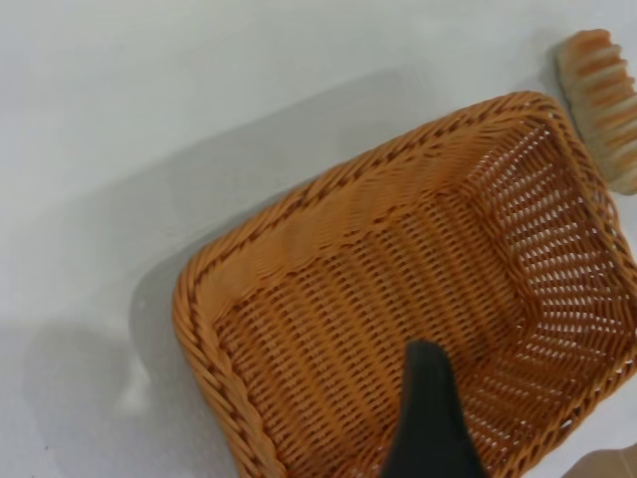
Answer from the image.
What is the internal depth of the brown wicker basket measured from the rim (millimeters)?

82 millimeters

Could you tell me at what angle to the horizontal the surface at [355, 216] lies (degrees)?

67°

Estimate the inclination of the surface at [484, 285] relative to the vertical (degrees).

87°

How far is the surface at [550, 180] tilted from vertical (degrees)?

6°

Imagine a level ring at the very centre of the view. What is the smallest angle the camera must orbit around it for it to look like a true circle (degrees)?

26°

